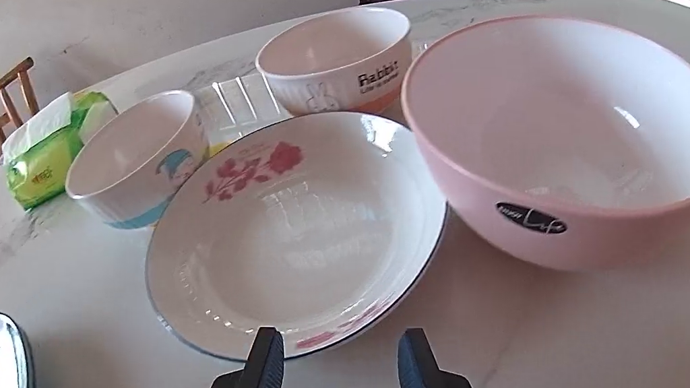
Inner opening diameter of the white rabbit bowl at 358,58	4.2 in
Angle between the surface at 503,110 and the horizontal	37 deg
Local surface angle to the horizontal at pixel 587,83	49 deg
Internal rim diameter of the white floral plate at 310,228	6.2 in
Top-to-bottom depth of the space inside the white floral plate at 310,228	1.1 in
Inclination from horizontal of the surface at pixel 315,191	6 deg
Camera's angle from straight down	47 deg
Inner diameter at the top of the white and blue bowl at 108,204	4.2 in
